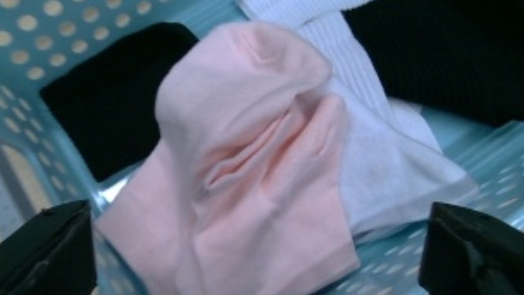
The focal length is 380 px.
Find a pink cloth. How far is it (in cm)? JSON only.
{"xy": [223, 223], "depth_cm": 17.9}
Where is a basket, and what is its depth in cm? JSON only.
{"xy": [2, 40], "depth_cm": 19.0}
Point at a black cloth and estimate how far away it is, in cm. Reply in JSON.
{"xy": [445, 40], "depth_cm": 20.4}
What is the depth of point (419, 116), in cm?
20.7
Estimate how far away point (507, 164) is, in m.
0.202
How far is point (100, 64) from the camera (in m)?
0.230
